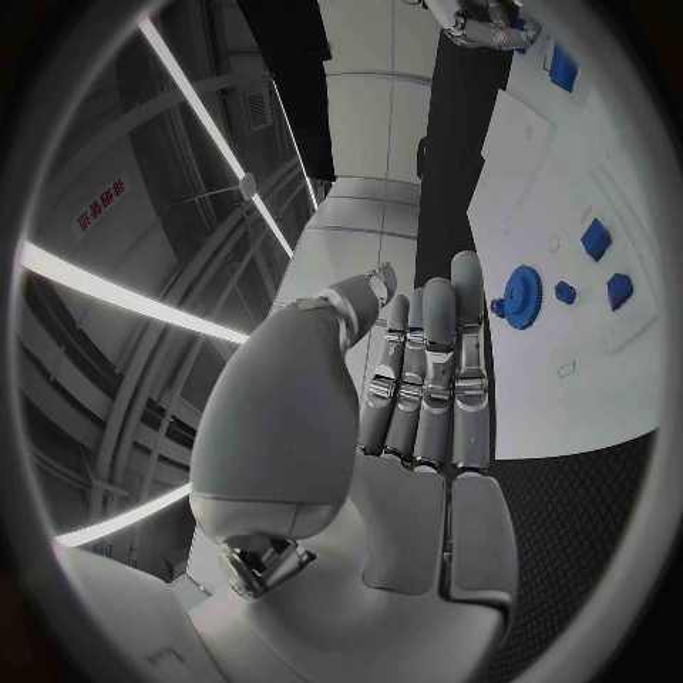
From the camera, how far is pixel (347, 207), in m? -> 2.0 metres
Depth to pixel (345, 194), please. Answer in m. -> 2.1 metres
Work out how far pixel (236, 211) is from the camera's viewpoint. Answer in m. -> 2.1 metres
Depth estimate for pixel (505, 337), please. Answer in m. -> 0.2 metres
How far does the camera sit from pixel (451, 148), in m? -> 0.4 metres
